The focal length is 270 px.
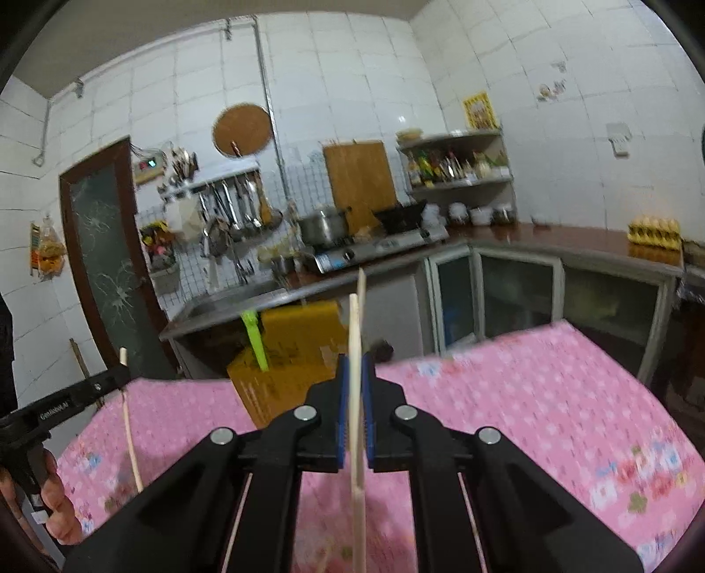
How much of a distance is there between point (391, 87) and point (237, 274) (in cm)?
170.3

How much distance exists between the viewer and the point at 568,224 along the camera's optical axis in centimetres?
118.9

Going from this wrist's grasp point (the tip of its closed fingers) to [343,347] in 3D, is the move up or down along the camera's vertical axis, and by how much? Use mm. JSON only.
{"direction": "down", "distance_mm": 34}

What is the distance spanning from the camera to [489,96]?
131.3 cm

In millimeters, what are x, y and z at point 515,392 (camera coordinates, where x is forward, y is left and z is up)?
(303, -220, -140)

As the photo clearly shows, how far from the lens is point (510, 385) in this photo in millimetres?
320

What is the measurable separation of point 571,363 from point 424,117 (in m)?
2.03

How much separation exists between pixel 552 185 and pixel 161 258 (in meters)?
2.23

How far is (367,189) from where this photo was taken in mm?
1648

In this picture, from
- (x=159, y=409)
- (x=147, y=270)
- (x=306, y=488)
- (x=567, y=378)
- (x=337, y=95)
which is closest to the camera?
(x=306, y=488)

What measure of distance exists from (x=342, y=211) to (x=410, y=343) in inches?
29.80

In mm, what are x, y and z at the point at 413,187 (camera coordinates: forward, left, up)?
(1735, -415, 695)

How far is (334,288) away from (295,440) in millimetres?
1081

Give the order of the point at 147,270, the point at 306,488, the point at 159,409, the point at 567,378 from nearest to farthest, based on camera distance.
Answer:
the point at 306,488 → the point at 567,378 → the point at 159,409 → the point at 147,270

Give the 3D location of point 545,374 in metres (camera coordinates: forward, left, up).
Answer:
(0.310, -0.281, -0.124)

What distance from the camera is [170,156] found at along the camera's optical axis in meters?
1.17

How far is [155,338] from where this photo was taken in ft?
4.46

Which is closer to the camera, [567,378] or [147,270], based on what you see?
[567,378]

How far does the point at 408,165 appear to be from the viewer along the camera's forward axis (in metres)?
1.72

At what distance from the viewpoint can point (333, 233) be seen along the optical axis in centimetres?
126.6

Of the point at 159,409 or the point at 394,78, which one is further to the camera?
the point at 394,78

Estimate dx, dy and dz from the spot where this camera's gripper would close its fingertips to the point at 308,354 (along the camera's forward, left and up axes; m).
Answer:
(0.212, 0.059, -0.047)

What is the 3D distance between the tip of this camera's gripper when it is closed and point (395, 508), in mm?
194

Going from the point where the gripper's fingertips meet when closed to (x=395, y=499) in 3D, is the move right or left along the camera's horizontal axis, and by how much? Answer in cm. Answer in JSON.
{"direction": "right", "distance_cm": 4.1}

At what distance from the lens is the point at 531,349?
0.37m

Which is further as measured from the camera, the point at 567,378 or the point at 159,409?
the point at 159,409

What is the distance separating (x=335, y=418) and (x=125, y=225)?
1.77 meters
